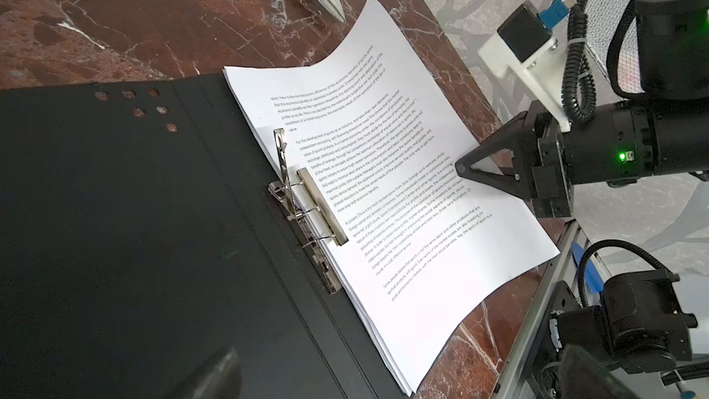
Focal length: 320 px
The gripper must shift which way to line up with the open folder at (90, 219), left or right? That's left.
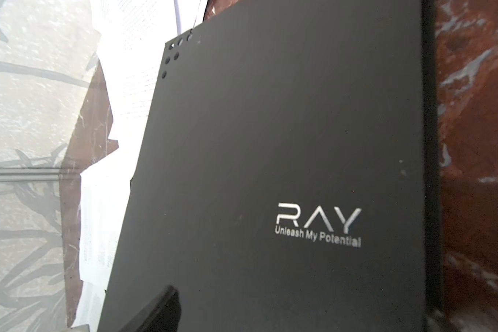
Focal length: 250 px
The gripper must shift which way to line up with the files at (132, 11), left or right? That's left.
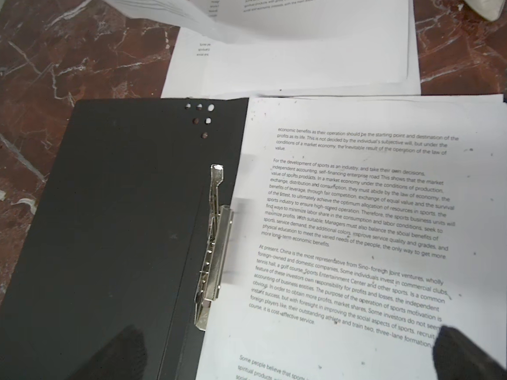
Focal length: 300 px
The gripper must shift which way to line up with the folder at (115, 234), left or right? That's left.
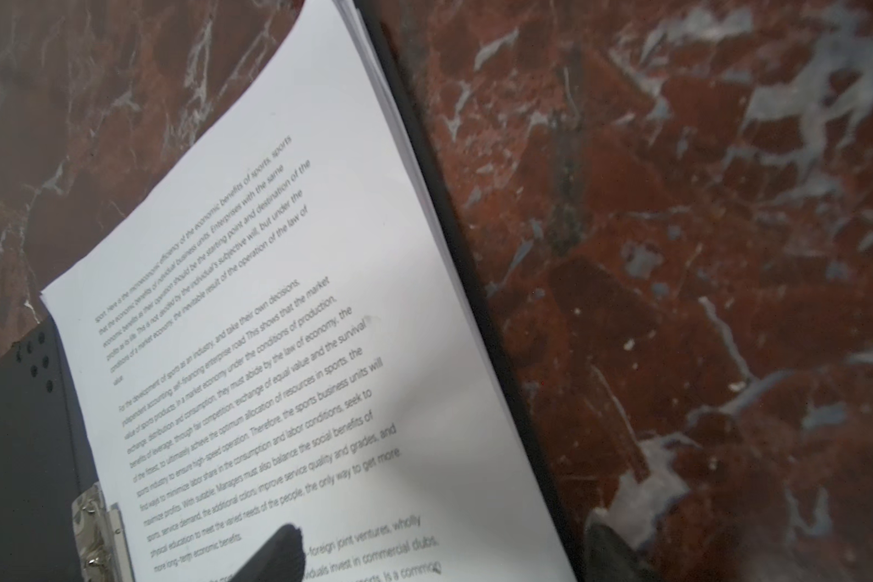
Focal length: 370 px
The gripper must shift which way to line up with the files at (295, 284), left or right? That's left.
